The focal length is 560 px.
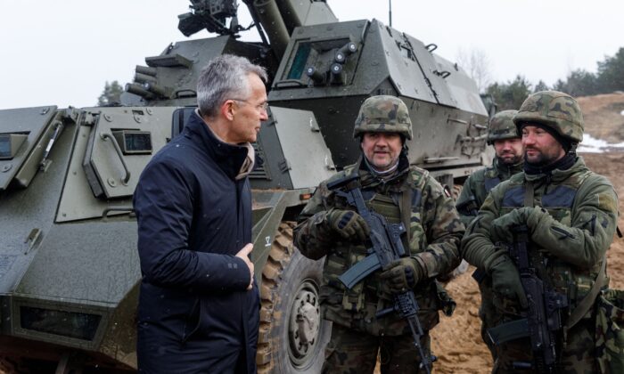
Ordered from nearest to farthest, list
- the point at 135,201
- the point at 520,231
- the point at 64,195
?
the point at 135,201
the point at 520,231
the point at 64,195

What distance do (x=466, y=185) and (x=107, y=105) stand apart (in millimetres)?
2885

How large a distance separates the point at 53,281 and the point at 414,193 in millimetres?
1895

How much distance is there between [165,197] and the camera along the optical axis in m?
1.87

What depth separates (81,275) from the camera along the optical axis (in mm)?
2861

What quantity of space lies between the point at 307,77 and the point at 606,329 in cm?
368

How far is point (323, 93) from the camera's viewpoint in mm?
5223

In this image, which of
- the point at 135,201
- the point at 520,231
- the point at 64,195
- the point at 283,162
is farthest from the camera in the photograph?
the point at 283,162

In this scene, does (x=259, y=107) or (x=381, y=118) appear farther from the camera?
(x=381, y=118)

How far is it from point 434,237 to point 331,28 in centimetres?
341

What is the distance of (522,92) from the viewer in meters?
24.7

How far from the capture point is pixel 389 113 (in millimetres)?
2936

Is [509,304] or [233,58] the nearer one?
[233,58]

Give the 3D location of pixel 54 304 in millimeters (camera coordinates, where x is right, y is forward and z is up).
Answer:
(-1277, 2781, -587)

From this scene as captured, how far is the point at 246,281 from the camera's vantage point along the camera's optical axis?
2.01 m

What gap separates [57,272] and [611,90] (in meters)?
34.0

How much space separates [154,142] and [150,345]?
214 centimetres

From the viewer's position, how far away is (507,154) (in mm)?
4195

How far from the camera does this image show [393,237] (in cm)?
277

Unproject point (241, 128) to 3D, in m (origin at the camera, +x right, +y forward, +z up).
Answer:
(-0.27, 2.11, 0.22)

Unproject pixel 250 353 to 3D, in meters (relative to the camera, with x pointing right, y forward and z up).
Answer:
(-0.24, 2.12, -0.63)

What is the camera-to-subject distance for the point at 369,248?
2770 millimetres

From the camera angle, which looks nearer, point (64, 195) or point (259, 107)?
point (259, 107)
